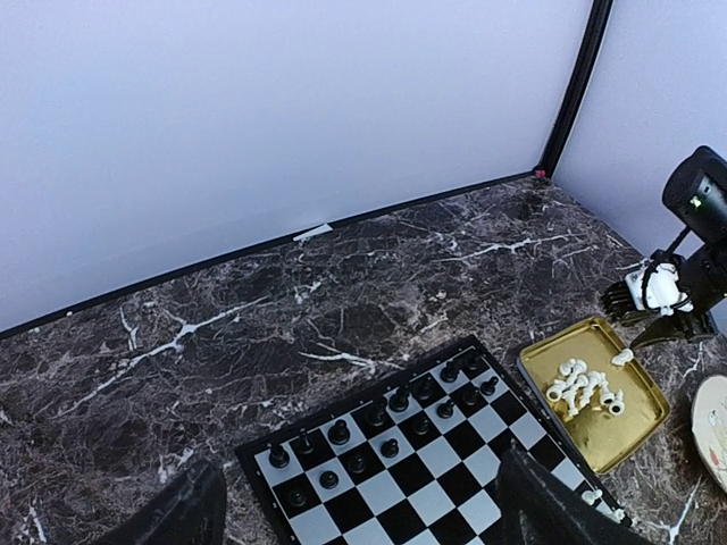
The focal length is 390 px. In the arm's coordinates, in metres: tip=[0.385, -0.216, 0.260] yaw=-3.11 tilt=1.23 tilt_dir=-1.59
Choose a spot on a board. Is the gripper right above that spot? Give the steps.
Board: at (427, 494)
Going straight down, the gripper lands: below the picture
Offset right in the picture ≈ 0.085 m
Offset up in the picture ≈ 0.053 m
Picture right, in the arm's axes = (cos(yaw), sin(yaw)) = (cos(-3.11), sin(-3.11)) = (-1.000, -0.032)
Picture up, in the arm's axes = (-sin(yaw), cos(yaw)) = (0.032, -1.000)
Move = offset right × picture right + offset up × picture up = 0.085 × (-1.000, -0.032) + 0.053 × (0.032, -1.000) = (-0.083, -0.056) m
Goal = tip + move = (0.385, -0.216) + (-0.083, -0.056) = (0.302, -0.272) m
Length of the move = √((-0.083)² + (-0.056)²) = 0.100 m
Lined up (within 0.02 m)? 0.100 ≥ 0.02, so no
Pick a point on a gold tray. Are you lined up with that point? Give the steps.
Gold tray: at (604, 437)
Going straight down, the gripper lands: below the picture
Offset right in the picture ≈ 0.306 m
Offset up in the picture ≈ 0.095 m
Picture right, in the arm's axes = (cos(yaw), sin(yaw)) = (cos(-3.11), sin(-3.11)) = (-1.000, -0.032)
Picture up, in the arm's axes = (-sin(yaw), cos(yaw)) = (0.032, -1.000)
Move = offset right × picture right + offset up × picture up = 0.306 × (-1.000, -0.032) + 0.095 × (0.032, -1.000) = (-0.303, -0.105) m
Goal = tip + move = (0.385, -0.216) + (-0.303, -0.105) = (0.082, -0.321) m
Length of the move = √((-0.303)² + (-0.105)²) = 0.321 m
Lined up (within 0.02 m)? 0.321 ≥ 0.02, so no
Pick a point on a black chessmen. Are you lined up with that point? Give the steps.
Black chessmen: at (278, 459)
Going straight down, the gripper lands: below the picture
Offset right in the picture ≈ -0.042 m
Offset up in the picture ≈ 0.080 m
Picture right, in the arm's axes = (cos(yaw), sin(yaw)) = (cos(-3.11), sin(-3.11)) = (-1.000, -0.032)
Picture up, in the arm's axes = (-sin(yaw), cos(yaw)) = (0.032, -1.000)
Move = offset right × picture right + offset up × picture up = -0.042 × (-1.000, -0.032) + 0.080 × (0.032, -1.000) = (0.045, -0.079) m
Goal = tip + move = (0.385, -0.216) + (0.045, -0.079) = (0.430, -0.295) m
Length of the move = √(0.045² + (-0.079)²) = 0.091 m
Lined up (within 0.02 m)? 0.091 ≥ 0.02, so no
